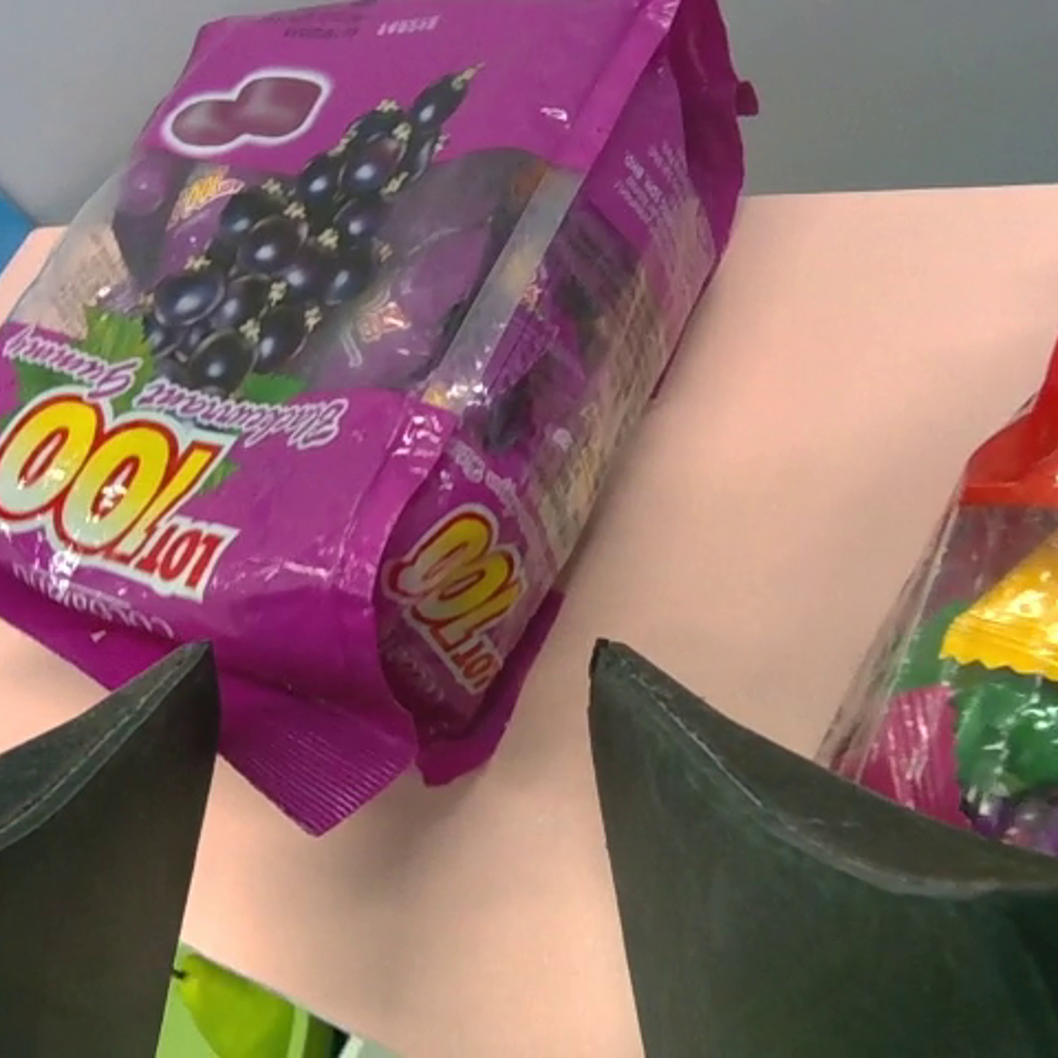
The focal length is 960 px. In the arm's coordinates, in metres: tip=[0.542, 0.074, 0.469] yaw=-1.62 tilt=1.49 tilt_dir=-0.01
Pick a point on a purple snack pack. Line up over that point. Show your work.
Purple snack pack: pixel (360, 375)
Spot straight below the gripper: (363, 651)
Gap right in the image ≈ 0.007 m
Gap up in the image ≈ 0.042 m
Image right, in the arm's axes = (cos(yaw), sin(yaw)) = (cos(-1.62), sin(-1.62)) = (-0.049, -0.999)
Image up, in the arm's axes = (-sin(yaw), cos(yaw)) = (0.999, -0.049)
Move = gap right × image right + gap up × image up = 0.007 × (-0.049, -0.999) + 0.042 × (0.999, -0.049) = (0.042, -0.009) m
New position = tip + move = (0.542, 0.074) + (0.042, -0.009) = (0.584, 0.065) m
Length of the move = √(0.042² + (-0.009)²) = 0.043 m
Lined up before moving (within 0.02 m)? 0.043 ≥ 0.02, so no
